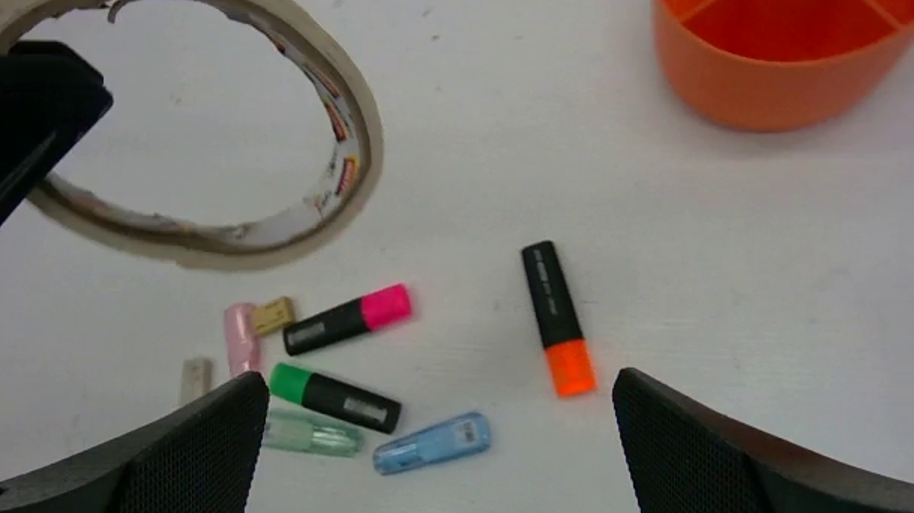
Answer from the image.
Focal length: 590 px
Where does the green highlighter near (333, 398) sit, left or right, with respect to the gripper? Left.
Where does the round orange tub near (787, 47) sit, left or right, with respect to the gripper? Right.
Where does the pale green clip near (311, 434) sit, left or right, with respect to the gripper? Left.
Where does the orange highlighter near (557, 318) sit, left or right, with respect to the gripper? Right.
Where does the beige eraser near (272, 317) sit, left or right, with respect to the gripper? Left.
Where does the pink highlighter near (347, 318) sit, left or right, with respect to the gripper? Left.
